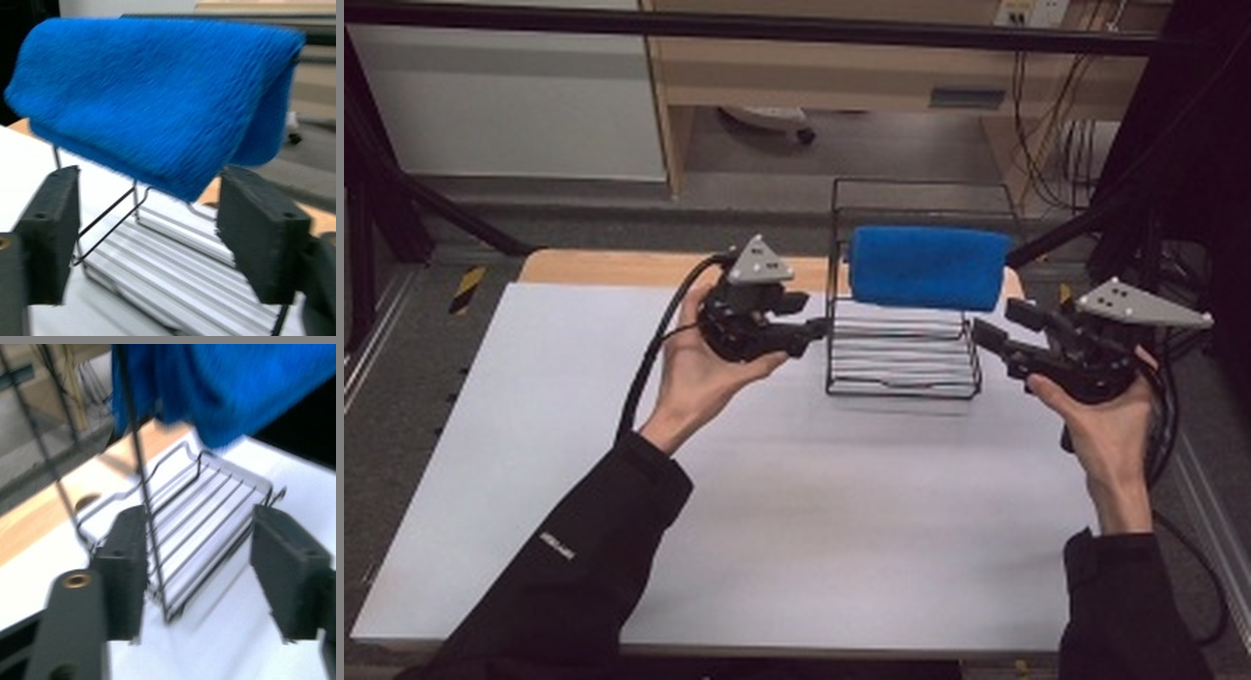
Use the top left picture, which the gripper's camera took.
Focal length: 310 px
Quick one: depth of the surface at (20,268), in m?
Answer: 0.057 m.
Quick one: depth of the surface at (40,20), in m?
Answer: 1.397 m.
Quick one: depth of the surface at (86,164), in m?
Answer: 0.539 m.
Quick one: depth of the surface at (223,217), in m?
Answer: 0.103 m.
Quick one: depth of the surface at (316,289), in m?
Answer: 0.072 m.
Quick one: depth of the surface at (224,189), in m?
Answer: 0.101 m.
